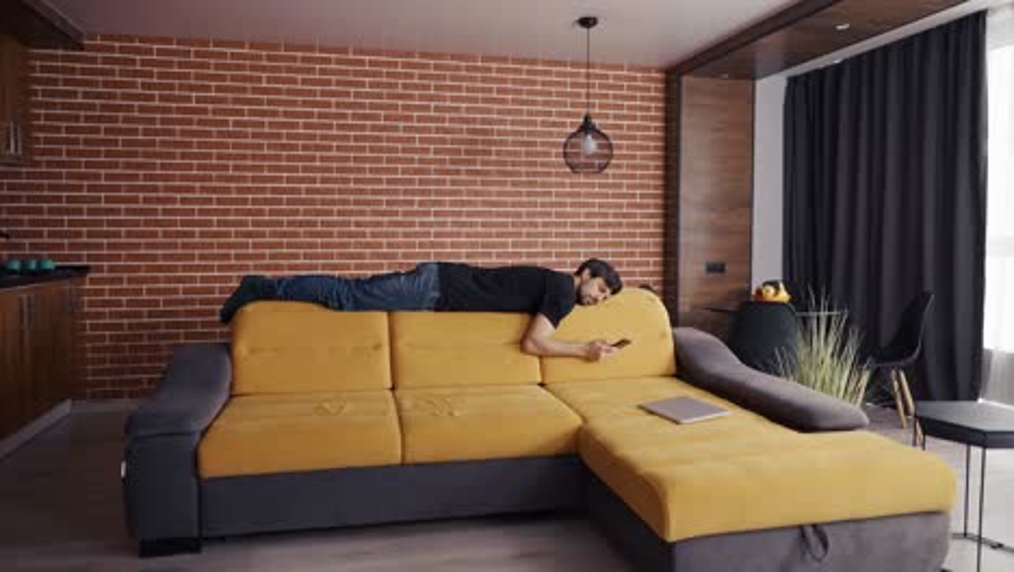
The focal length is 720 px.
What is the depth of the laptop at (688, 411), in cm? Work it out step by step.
Edge pixels: (638, 405), (728, 412)
Actual size ≈ 34.4 cm
Size in pixels = √((728 − 638)² + (412 − 405)²) = 90 px
Distance from the camera = focal length × actual size ÷ size in pixels = 720 × 34.4 ÷ 90 = 275.2 cm
